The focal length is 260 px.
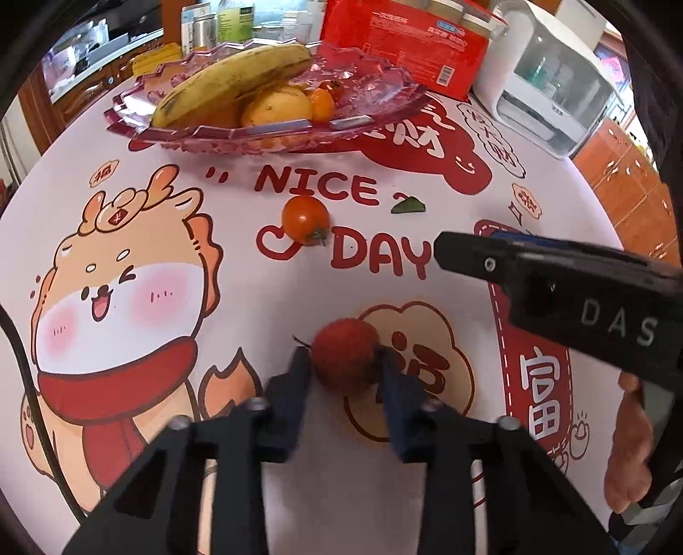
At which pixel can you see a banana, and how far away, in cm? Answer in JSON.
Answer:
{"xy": [232, 83], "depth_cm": 11.7}

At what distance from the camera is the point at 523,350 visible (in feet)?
0.508

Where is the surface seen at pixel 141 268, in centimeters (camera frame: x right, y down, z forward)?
(-12.6, -1.3, 13.2)

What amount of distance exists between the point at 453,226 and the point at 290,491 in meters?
0.210

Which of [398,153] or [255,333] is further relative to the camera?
[398,153]

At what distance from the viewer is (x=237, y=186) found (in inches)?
6.77

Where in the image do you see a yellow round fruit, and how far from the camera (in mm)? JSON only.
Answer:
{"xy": [276, 108], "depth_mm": 152}

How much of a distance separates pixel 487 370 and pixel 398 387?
0.093 meters

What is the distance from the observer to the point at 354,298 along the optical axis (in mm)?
149

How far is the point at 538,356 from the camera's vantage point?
0.509 feet

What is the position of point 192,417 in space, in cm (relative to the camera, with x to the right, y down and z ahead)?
(-7.4, 6.4, 10.5)

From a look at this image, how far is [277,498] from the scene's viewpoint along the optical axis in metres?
0.095

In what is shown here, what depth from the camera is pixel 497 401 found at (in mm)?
135

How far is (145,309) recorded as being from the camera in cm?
12.2

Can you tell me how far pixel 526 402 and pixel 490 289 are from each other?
89mm

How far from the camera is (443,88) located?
0.341 meters

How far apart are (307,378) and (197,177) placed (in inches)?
6.81

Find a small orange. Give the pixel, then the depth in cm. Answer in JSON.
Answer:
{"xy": [320, 103], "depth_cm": 18.6}

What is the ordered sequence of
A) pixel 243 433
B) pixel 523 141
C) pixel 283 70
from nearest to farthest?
pixel 243 433, pixel 283 70, pixel 523 141

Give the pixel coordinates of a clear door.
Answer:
[550,81]

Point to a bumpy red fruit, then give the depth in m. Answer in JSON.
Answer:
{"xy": [345, 357], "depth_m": 0.108}

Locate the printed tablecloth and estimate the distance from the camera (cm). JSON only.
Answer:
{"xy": [239, 299], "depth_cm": 13.7}

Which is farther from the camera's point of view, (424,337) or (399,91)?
(399,91)
